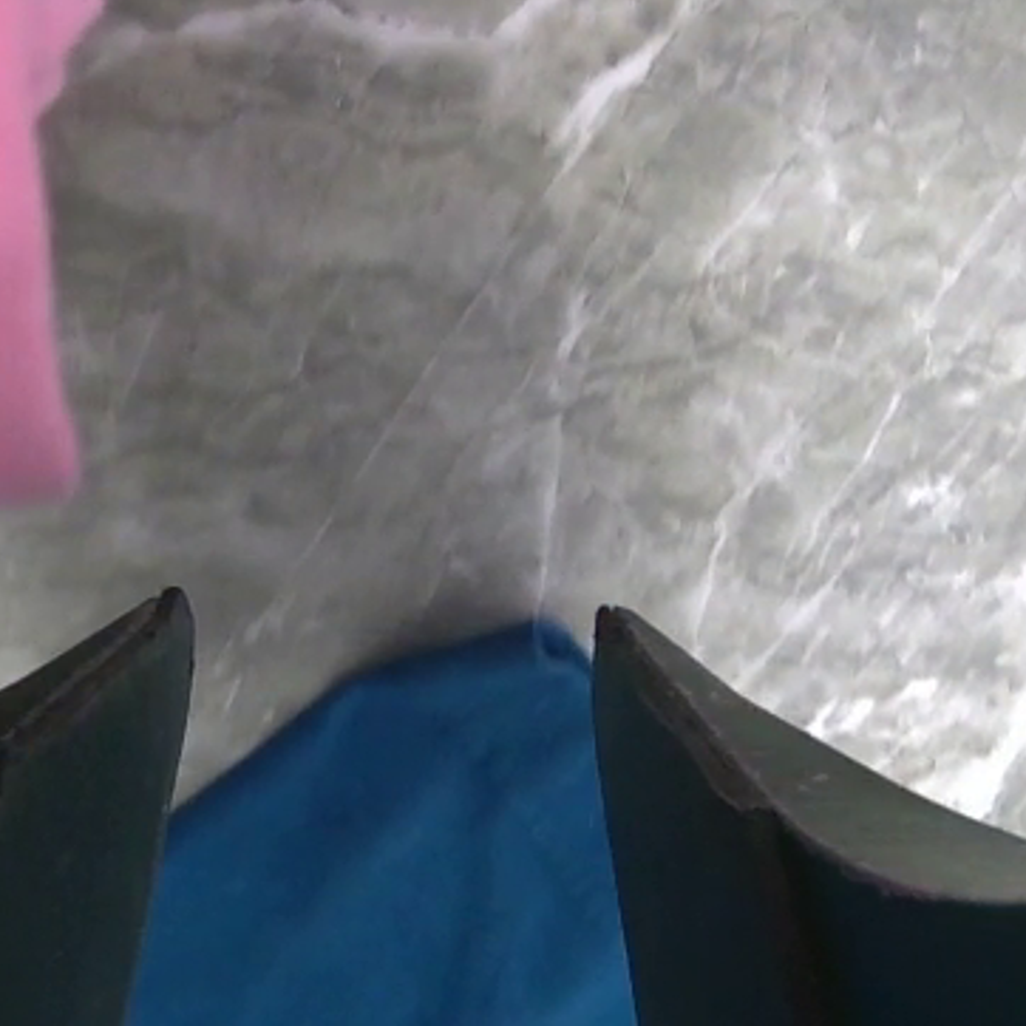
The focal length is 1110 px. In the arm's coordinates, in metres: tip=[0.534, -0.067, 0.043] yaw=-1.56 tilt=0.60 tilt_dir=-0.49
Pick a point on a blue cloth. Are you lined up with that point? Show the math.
Blue cloth: at (384, 982)
Going straight down, the gripper lands at: (342, 550)
Error right in the picture ≈ 0.007 m
Error up in the picture ≈ -0.091 m
Picture right, in the arm's axes = (cos(yaw), sin(yaw)) = (cos(-1.56), sin(-1.56)) = (0.011, -1.000)
Picture up, in the arm's axes = (-sin(yaw), cos(yaw)) = (1.000, 0.011)
Move = error right × picture right + error up × picture up = 0.007 × (0.011, -1.000) + (-0.091) × (1.000, 0.011) = (-0.091, -0.008) m
Target = tip + move = (0.534, -0.067) + (-0.091, -0.008) = (0.443, -0.075) m
Length of the move = √((-0.091)² + (-0.008)²) = 0.091 m
Lined up (within 0.02 m)? 0.091 ≥ 0.02, so no
